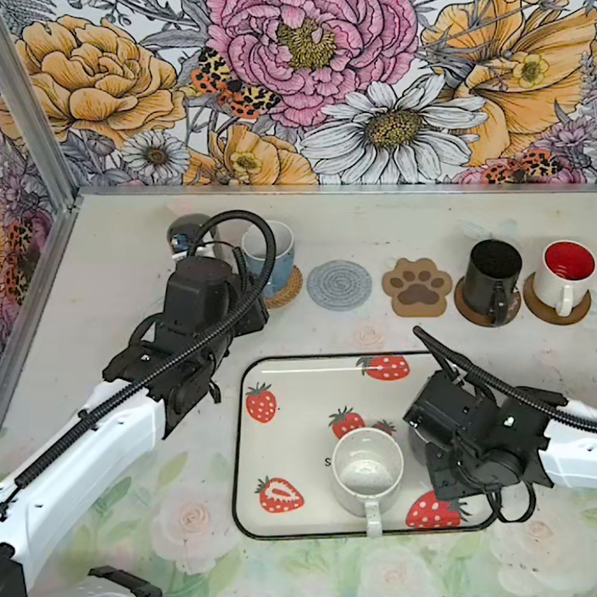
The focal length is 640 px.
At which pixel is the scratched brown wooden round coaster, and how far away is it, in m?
(460, 291), 1.075 m
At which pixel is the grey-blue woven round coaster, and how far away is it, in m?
(335, 285), 1.094 m
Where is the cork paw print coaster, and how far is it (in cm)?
(416, 288), 109.8 cm
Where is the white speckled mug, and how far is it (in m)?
(369, 464), 0.879 m
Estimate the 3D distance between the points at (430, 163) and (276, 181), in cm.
30.6
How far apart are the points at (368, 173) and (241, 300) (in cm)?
57.8
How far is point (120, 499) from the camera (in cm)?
86.5
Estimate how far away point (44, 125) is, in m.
1.154
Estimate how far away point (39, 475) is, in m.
0.478
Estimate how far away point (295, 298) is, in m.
1.079
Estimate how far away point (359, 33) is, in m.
1.039
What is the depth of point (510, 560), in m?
0.813
